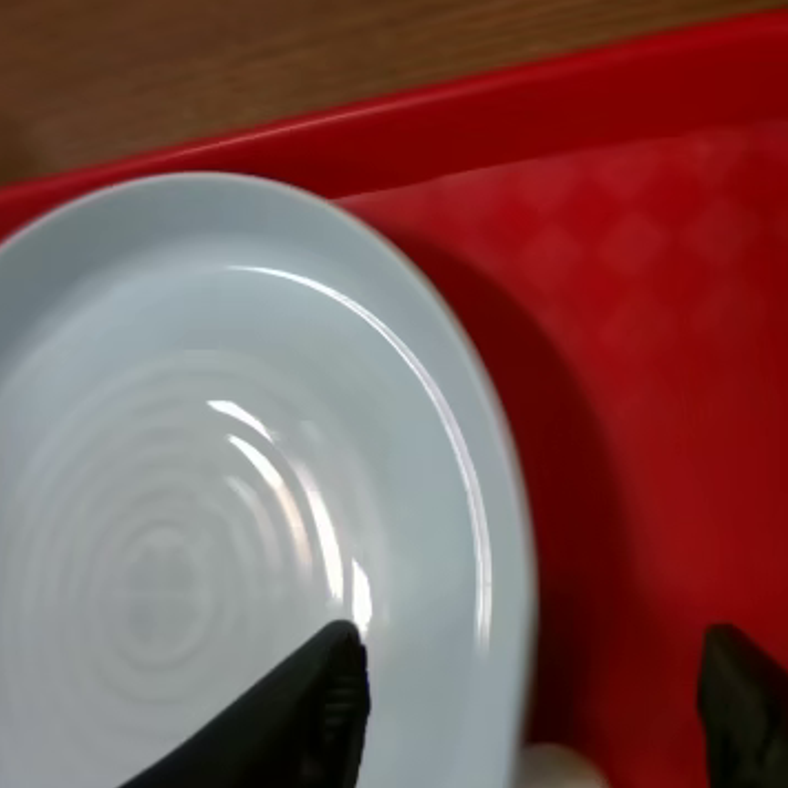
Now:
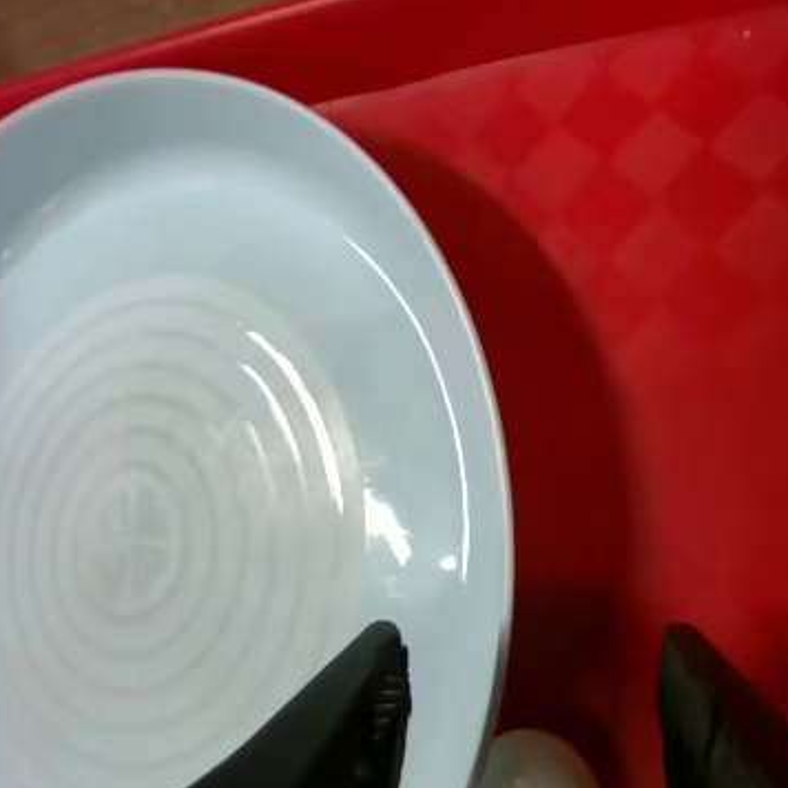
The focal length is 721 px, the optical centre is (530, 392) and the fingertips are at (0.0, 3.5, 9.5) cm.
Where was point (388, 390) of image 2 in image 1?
[410, 450]
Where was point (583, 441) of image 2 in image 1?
[582, 489]
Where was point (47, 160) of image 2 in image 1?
[85, 251]
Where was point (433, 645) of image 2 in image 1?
[449, 666]
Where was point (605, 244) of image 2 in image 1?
[594, 321]
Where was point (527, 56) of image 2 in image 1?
[521, 162]
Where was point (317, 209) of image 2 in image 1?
[343, 292]
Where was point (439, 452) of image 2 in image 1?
[453, 500]
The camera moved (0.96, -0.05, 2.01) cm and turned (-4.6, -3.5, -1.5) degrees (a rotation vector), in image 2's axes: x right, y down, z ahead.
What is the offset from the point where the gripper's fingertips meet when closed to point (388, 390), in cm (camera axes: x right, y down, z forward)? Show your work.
Match in image 1: (410, 450)
Lens distortion: small
With the camera's turn undone = (410, 450) rotated by (4.6, 3.5, 1.5) degrees = (454, 389)
Disparity in x = 454 - 388 = 66 px
Pixels from centre = 454 - 530 = -76 px
Depth = (focal length × move right - pixels from centre × move ahead) / disparity = (721 × 0.96 - (-76) × 2.01) / 66 = (692.16 - (-152.76)) / 66 = 844.92 / 66 = 12.8 cm
Right of the camera = (x - centre x) × depth / focal length = (388 - 530) × 12.8 / 721 = -2.5 cm
Down from the camera = (y - centre y) × depth / focal length = (390 - 392) × 12.8 / 721 = 0.0 cm
From the fingertips = (right, down, depth) - fingertips = (-2.5, 0.0, 12.8) - (0.0, 3.5, 9.5) = (-2.5, -3.5, 3.3) cm
Would the fingertips close on that exact spot? no
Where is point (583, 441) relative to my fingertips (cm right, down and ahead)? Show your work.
Match in image 1: (582, 489)
Lens distortion: small
With the camera's turn undone = (582, 489) rotated by (4.6, 3.5, 1.5) degrees = (624, 433)
Disparity in x = 624 - 583 = 41 px
Pixels from centre = 624 - 530 = 94 px
Depth = (focal length × move right - pixels from centre × move ahead) / disparity = (721 × 0.96 - 94 × 2.01) / 41 = (692.16 - 188.94) / 41 = 503.22 / 41 = 12.3 cm
Right of the camera = (x - centre x) × depth / focal length = (583 - 530) × 12.3 / 721 = 0.9 cm
Down from the camera = (y - centre y) × depth / focal length = (441 - 392) × 12.3 / 721 = 0.8 cm
From the fingertips = (right, down, depth) - fingertips = (0.9, 0.8, 12.3) - (0.0, 3.5, 9.5) = (0.9, -2.7, 2.8) cm
Would the fingertips close on that exact spot? no
